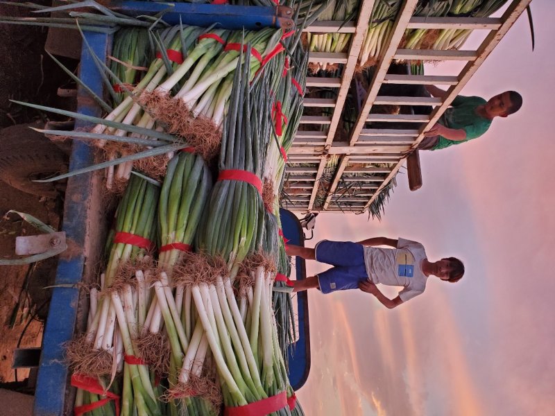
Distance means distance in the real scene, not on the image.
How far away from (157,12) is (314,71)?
146 centimetres

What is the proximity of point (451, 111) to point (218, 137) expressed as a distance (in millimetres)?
2980

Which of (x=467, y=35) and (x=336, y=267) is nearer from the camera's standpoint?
(x=467, y=35)

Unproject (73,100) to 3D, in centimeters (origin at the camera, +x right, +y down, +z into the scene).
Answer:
(-90, -47, 174)

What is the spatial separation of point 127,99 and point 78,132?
0.24 metres

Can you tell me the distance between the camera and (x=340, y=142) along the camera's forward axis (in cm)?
358

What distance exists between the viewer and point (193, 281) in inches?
49.2

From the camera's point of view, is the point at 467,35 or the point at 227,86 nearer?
the point at 227,86

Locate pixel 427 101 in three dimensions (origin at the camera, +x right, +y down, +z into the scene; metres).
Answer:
(1.14, -0.81, 3.03)

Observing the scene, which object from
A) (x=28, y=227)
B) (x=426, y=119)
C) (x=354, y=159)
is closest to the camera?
(x=28, y=227)

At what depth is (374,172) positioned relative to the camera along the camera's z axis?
4426mm

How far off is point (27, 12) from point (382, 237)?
3.27 m

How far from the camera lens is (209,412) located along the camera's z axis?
1.25 m

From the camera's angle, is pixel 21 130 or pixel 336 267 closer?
pixel 21 130

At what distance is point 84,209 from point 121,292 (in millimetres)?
348

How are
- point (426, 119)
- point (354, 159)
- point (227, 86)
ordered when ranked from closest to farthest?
point (227, 86) → point (426, 119) → point (354, 159)

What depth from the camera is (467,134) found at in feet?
11.9

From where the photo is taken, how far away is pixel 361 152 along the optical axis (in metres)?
3.72

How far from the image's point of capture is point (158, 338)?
4.17 ft

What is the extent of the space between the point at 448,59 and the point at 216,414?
2541mm

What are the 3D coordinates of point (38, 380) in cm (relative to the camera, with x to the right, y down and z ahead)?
(-76, 55, 126)

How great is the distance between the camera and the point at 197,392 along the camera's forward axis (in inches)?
47.1
